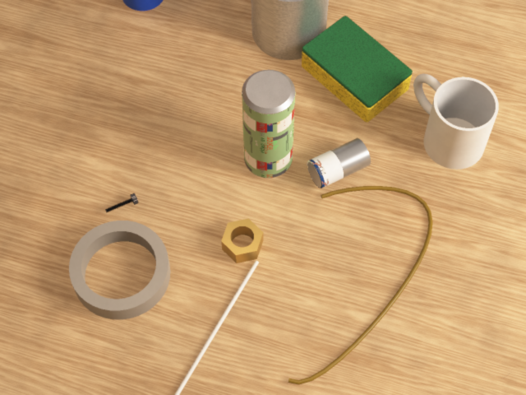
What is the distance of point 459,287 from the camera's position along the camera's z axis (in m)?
1.049

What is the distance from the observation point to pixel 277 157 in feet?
3.519

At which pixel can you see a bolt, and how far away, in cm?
[124, 202], 108.9 cm

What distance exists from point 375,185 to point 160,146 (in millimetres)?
241

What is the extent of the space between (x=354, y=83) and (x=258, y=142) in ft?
0.495

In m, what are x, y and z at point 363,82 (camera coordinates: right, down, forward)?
(0.111, -0.127, 1.129)

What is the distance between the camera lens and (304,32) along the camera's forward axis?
1.148 meters

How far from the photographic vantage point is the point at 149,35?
120.6 cm

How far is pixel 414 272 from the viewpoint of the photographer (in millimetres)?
1055

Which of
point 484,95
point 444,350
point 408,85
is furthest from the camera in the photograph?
point 408,85

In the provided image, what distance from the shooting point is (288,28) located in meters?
1.137

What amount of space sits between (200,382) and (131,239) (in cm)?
17.1

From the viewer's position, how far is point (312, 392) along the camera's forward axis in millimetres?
996

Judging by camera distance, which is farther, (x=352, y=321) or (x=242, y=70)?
(x=242, y=70)

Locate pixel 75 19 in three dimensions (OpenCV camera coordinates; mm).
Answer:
(-224, -212, 1218)

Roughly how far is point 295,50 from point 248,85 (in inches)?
7.15

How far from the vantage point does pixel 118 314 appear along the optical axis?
1.021 m

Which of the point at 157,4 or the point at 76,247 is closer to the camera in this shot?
the point at 76,247
